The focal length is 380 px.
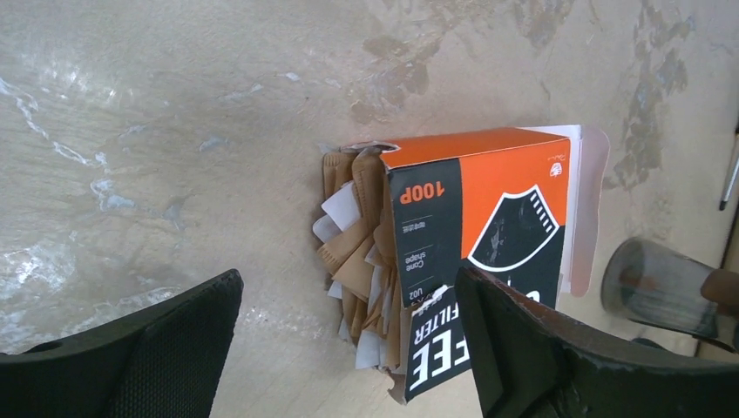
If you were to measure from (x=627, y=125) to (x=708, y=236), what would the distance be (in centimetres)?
29.9

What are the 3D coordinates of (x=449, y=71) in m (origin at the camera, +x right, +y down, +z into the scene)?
(0.047, -0.089, 0.237)

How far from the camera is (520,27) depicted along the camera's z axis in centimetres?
25.9

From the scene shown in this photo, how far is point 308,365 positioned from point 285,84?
6.47 inches

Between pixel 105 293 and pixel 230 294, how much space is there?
0.081 meters

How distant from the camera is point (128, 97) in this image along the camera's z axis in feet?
0.516

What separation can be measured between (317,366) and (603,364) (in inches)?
7.98

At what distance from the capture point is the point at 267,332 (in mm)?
212

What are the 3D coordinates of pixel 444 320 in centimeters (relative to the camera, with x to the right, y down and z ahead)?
(3.8, 5.9, 20.4)

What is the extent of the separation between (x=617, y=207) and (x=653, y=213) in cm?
8.1

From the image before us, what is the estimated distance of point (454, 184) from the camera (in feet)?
0.609

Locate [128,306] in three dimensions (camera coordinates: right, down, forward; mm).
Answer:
(-116, 45, 174)

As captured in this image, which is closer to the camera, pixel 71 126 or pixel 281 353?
pixel 71 126

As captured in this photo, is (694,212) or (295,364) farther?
(694,212)

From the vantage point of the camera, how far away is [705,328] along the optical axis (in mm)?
328

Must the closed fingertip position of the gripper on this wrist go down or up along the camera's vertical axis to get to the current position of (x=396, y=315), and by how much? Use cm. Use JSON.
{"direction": "down", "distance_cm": 3.1}

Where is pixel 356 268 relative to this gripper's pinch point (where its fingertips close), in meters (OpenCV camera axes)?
(-0.002, 0.006, 0.056)

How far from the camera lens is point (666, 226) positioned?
1.447 feet

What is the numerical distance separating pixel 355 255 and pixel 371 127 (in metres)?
0.075

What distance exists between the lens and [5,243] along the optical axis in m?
0.148

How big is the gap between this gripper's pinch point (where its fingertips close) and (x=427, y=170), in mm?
62

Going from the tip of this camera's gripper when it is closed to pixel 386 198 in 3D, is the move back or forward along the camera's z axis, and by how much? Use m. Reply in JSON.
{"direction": "forward", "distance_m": 0.028}

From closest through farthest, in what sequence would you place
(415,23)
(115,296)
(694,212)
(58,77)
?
(58,77), (115,296), (415,23), (694,212)

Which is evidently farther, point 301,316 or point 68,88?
point 301,316

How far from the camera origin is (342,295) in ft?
0.731

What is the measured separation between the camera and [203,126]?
17.4 cm

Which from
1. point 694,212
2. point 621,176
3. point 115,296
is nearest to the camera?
point 115,296
